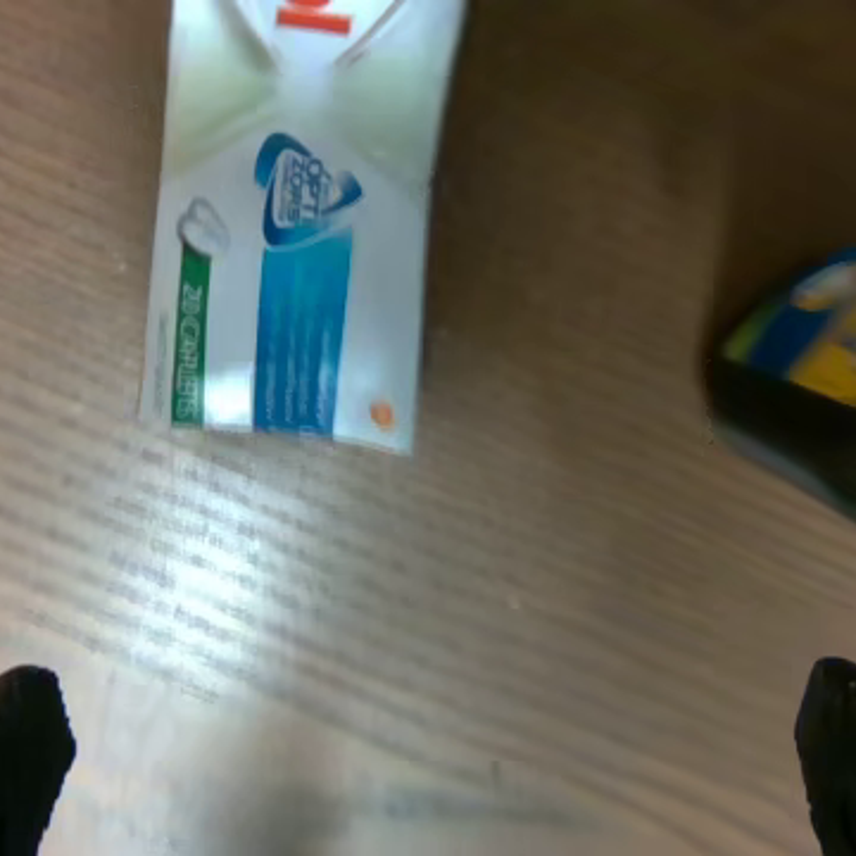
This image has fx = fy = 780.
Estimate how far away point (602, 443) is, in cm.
17.5
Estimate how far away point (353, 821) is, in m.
0.194
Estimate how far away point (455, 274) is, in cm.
16.4
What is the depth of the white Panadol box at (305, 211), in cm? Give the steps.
Real size ≈ 4.5 cm
Edge pixels: (159, 194), (426, 225)
Size in the image = √((426 − 159)² + (225 − 194)²) = 269 px
Depth = focal length × real size / size in the image = 780 × 4.5 / 269 = 13.0 cm
